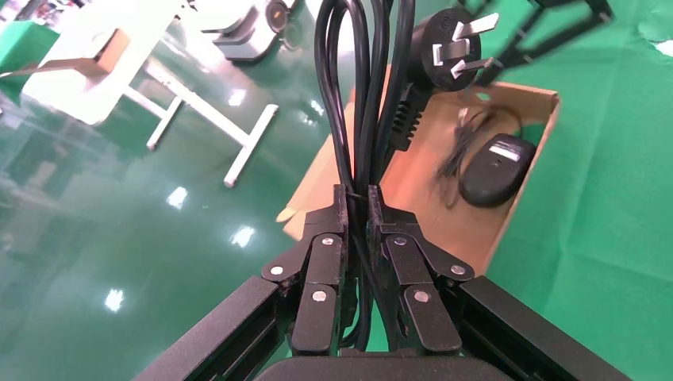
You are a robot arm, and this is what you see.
**Question:** What distance separates the spot at (x=632, y=305) from the camera in cm?
**Answer:** 31.6 cm

**Question:** Locate any box with one point.
**Answer:** (x=474, y=229)

**Question:** Estimate the true distance between the spot at (x=495, y=157) and the spot at (x=123, y=54). Report lengths in cm.
**Answer:** 147.9 cm

**Question:** What's the depth of the mouse in this frame in cm?
**Answer:** 40.5 cm

